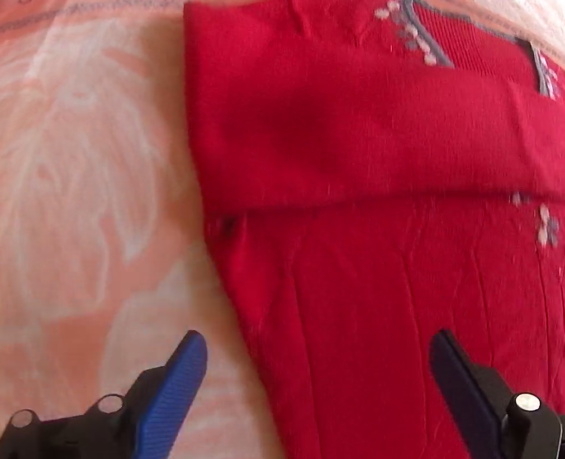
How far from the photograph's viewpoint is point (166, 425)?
0.076m

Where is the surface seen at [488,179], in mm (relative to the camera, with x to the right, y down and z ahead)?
(129, -33, 187)

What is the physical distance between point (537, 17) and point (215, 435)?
0.588 m

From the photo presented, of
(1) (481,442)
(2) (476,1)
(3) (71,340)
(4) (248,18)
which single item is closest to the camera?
(1) (481,442)

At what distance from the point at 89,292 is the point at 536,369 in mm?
264

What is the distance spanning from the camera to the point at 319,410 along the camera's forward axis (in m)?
0.143

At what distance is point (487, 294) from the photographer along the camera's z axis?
0.564 feet

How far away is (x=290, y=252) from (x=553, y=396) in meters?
0.207

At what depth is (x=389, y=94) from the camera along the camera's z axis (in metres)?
0.193

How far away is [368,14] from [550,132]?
0.179 metres

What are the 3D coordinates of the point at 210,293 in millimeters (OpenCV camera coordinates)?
(-34, 30, 156)

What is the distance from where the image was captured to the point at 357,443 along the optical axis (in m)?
0.140

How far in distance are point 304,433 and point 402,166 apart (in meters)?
0.147

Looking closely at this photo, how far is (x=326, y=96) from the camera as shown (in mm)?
183

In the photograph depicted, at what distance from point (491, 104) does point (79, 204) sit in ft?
0.890

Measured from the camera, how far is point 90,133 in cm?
16.8

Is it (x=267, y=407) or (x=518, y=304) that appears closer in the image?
(x=267, y=407)

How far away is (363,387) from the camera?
0.488 feet

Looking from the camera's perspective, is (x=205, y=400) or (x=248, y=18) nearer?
(x=205, y=400)

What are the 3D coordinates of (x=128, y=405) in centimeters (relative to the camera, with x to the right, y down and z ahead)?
(-4.0, 4.4, 7.2)

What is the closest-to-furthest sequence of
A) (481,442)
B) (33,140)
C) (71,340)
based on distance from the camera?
(481,442), (71,340), (33,140)

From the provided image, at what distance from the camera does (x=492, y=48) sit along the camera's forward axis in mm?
247

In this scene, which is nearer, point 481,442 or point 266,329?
point 481,442
